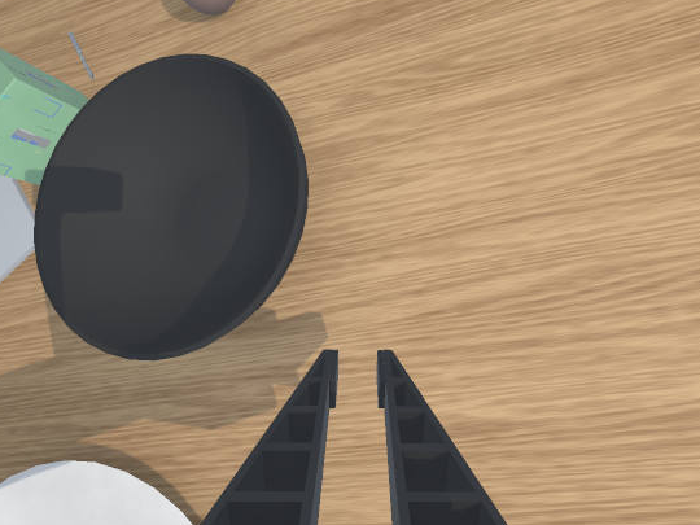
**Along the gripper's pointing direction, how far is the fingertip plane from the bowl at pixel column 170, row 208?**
About 10.9 cm, forward only.

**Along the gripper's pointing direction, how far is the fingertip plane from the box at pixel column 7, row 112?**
About 9.6 cm, forward only.

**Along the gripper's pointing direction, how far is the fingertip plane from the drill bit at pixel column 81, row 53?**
About 19.5 cm, forward only.

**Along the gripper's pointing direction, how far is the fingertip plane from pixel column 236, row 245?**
About 8.6 cm, forward only.

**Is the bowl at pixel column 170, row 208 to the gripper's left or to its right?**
Hmm, left.

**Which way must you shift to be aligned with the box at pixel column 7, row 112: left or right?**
Left.

